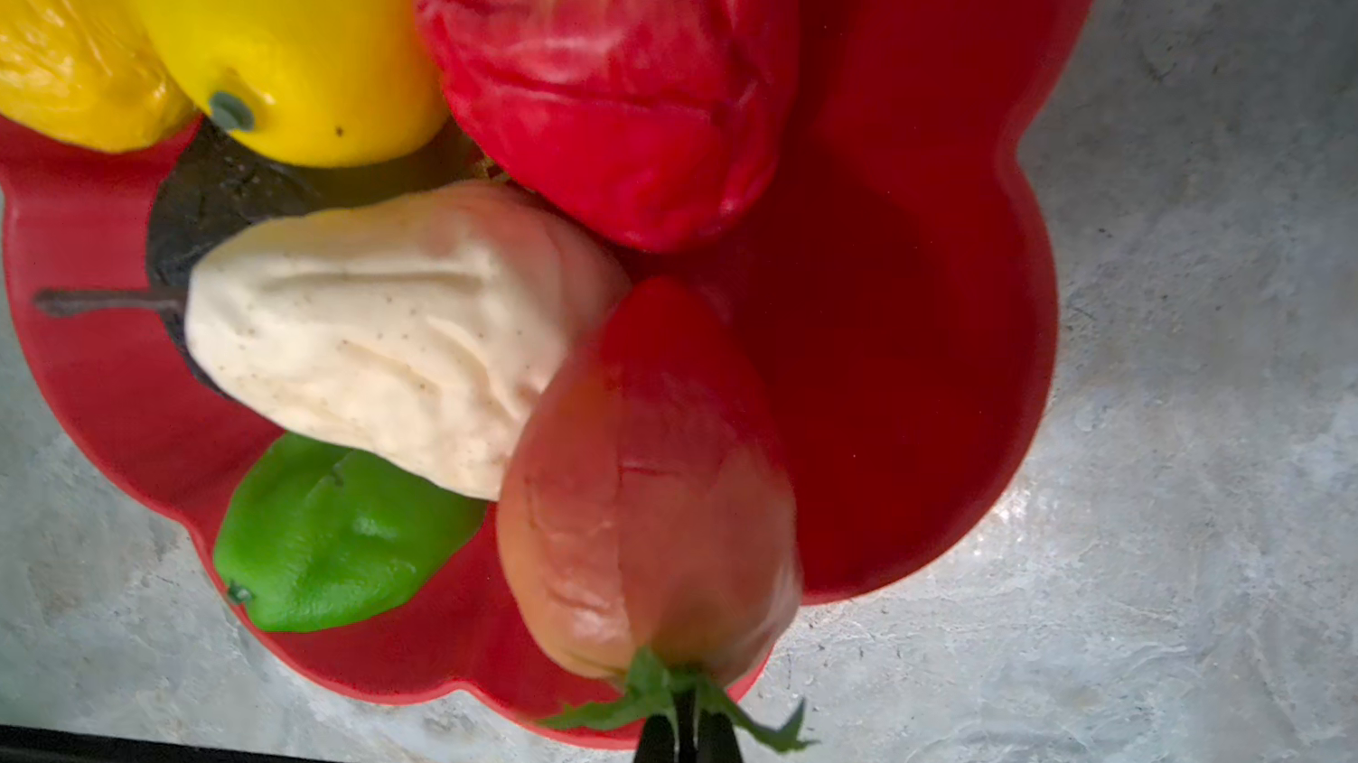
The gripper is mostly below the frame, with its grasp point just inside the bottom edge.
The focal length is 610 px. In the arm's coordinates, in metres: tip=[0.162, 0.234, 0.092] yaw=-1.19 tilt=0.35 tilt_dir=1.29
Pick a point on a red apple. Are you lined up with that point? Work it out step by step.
Red apple: at (609, 45)
Spot straight below the gripper: (762, 508)
Error right in the image: about -0.013 m
Error up in the image: about 0.097 m
Image right, in the arm's axes = (cos(yaw), sin(yaw)) = (cos(-1.19), sin(-1.19)) = (0.372, -0.928)
Image up, in the arm's axes = (-sin(yaw), cos(yaw)) = (0.928, 0.372)
Move = error right * image right + error up * image up = -0.013 * (0.372, -0.928) + 0.097 * (0.928, 0.372) = (0.085, 0.048) m
New position = tip + move = (0.162, 0.234) + (0.085, 0.048) = (0.247, 0.282) m
Length of the move = sqrt(0.085^2 + 0.048^2) = 0.098 m
Lined up (within 0.02 m)? 0.098 >= 0.02, so no
